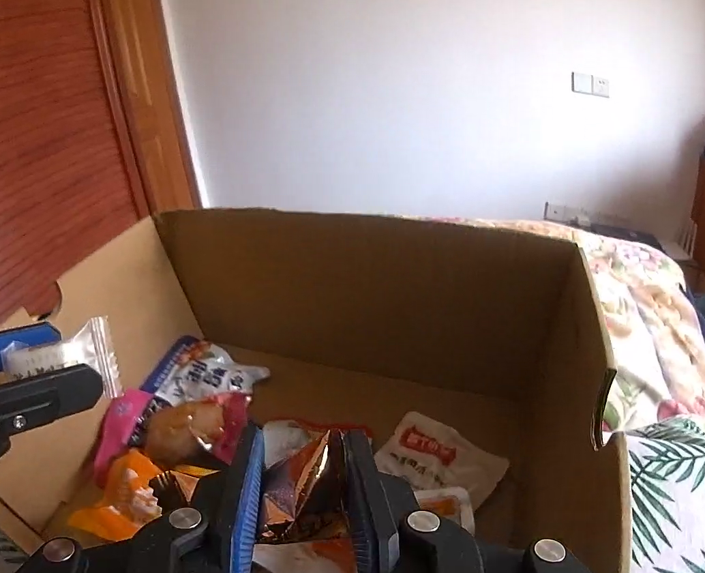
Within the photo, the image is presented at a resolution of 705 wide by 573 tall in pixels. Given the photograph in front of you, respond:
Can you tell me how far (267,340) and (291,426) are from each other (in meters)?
0.097

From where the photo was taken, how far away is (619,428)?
0.534m

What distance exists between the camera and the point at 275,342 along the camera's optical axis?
12.81 inches

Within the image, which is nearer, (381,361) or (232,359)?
(381,361)

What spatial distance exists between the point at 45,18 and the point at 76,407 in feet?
3.544

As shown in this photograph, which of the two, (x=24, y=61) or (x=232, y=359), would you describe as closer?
(x=232, y=359)

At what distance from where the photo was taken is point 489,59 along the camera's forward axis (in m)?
1.493

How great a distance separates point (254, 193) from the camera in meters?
2.138

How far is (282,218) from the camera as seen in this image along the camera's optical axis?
0.267 meters

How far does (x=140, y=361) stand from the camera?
11.27 inches

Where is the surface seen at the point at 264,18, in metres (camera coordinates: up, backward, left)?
(1.243, -1.615, 0.353)

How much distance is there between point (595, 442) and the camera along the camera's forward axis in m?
0.122

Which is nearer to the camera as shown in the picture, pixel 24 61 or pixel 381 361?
pixel 381 361

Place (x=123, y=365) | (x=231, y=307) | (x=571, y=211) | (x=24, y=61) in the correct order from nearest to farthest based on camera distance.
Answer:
(x=123, y=365) → (x=231, y=307) → (x=24, y=61) → (x=571, y=211)

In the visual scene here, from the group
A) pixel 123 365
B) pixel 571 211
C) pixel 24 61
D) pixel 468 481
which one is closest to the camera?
pixel 468 481

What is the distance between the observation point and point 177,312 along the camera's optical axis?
1.066ft

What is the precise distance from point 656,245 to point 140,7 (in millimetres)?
2583

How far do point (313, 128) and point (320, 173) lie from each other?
8.92 inches

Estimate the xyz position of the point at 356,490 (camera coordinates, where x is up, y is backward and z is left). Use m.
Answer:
(-0.045, -0.086, -0.002)

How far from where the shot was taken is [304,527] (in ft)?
0.323

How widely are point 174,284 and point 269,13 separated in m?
1.799

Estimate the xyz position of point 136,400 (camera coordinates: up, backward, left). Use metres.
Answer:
(-0.077, -0.257, 0.149)

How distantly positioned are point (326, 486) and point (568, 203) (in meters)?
1.932
